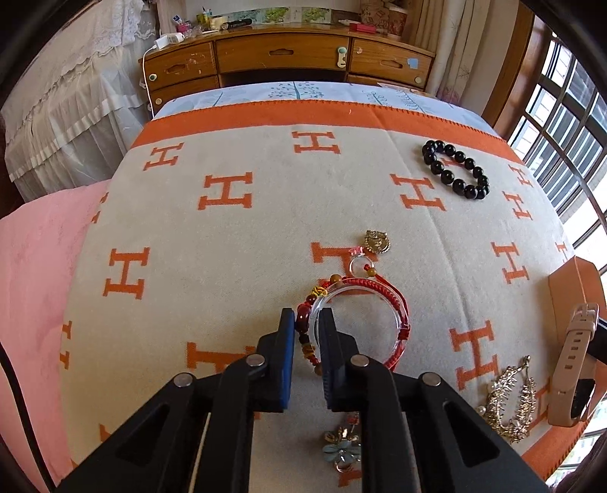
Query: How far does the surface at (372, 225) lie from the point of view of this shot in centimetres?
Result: about 17.2cm
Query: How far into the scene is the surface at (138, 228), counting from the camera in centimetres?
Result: about 16.7cm
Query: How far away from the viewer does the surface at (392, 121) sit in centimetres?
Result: about 25.8cm
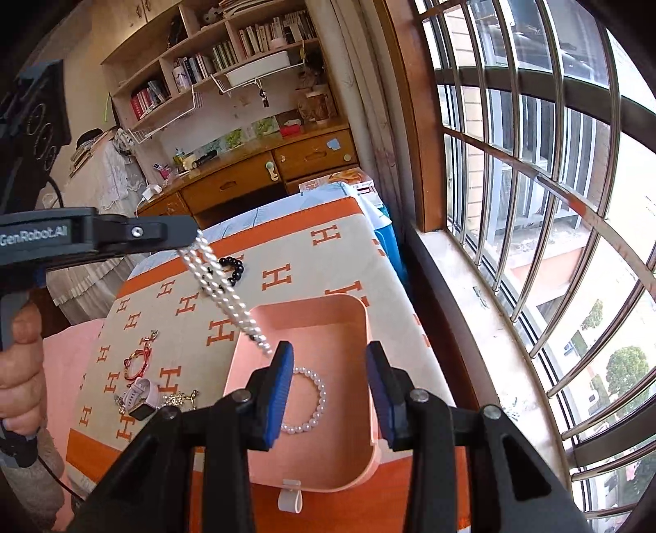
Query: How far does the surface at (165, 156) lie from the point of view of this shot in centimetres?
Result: about 126.1cm
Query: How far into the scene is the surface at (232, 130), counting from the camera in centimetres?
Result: about 126.5cm
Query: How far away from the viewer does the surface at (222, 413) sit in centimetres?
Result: about 6.5cm
